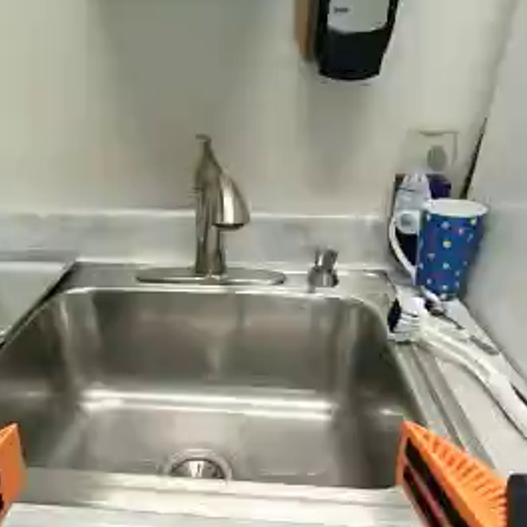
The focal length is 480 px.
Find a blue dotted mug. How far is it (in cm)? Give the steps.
Pixel: (452, 230)
Opposite edges: (430, 290), (459, 201)
Span in the image = √((459 - 430)² + (290 - 201)²) = 94 px
Actual span ≈ 13.5 cm
Distance = focal length · actual span / span in the image = 480 · 13.5 / 94 = 68.9 cm
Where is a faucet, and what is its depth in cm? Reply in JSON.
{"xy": [220, 200], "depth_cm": 75.4}
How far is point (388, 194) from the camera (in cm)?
85.1
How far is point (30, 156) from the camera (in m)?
0.872
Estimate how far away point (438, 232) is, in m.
0.695
